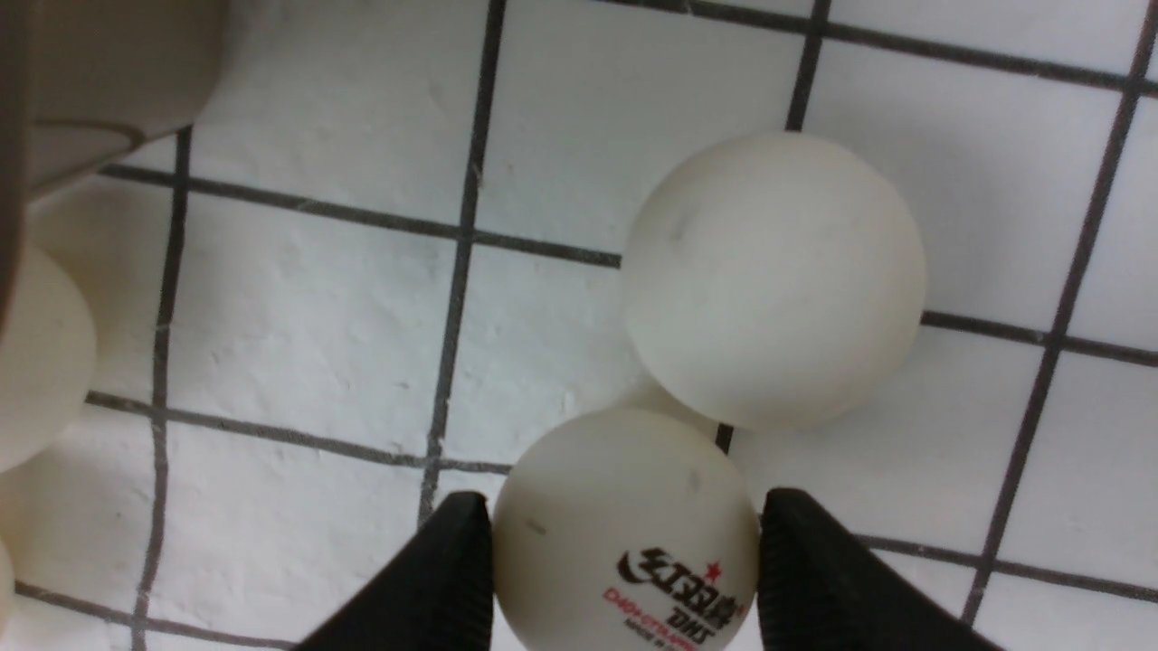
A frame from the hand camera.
At what distance from the camera does the plain ball seen at (x=773, y=256) appear in m? Round it.
Answer:
0.10 m.
width check, the plain ball seen at (x=773, y=256) vs 0.02 m: is it wider
Answer yes or no.
Answer:
Yes.
